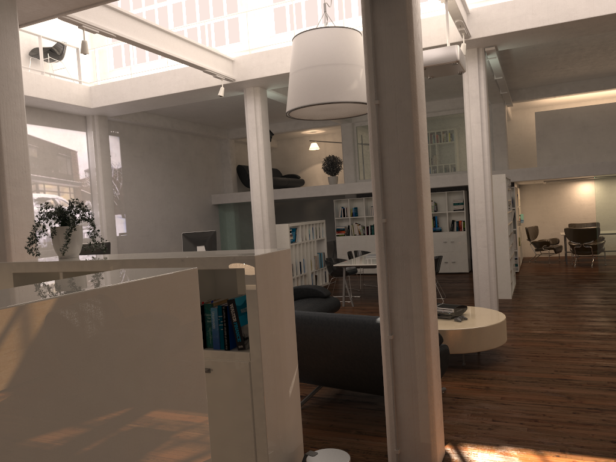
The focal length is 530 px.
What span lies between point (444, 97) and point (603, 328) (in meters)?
9.39

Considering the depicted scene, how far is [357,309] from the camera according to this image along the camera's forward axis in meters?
11.5

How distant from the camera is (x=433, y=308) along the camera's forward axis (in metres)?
4.42

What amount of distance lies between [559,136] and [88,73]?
1334 cm

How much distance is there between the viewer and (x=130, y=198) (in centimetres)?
1526

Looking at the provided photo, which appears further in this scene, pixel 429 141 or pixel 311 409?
pixel 429 141

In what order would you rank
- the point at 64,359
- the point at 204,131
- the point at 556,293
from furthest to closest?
the point at 204,131 > the point at 556,293 > the point at 64,359

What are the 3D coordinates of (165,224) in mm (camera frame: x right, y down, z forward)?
(-4433, -197, 16621)

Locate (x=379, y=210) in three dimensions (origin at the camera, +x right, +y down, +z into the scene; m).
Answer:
(0.58, -0.17, 4.34)

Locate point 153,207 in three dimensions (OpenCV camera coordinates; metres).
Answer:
(-4.68, -0.70, 16.12)

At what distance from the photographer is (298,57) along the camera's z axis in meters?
7.65

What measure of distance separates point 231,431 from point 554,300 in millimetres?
9360

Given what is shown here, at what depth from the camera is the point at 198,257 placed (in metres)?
3.64

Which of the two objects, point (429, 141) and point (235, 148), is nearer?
point (429, 141)

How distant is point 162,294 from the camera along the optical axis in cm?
261

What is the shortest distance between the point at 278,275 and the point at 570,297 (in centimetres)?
955

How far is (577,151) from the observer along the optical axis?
1554 centimetres

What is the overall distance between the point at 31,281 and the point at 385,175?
312 cm

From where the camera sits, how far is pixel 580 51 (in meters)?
11.8

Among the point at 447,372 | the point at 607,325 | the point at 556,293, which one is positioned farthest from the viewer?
the point at 556,293

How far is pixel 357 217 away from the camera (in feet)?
56.6

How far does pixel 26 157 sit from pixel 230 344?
14.2ft

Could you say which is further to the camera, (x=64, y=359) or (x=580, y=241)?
(x=580, y=241)
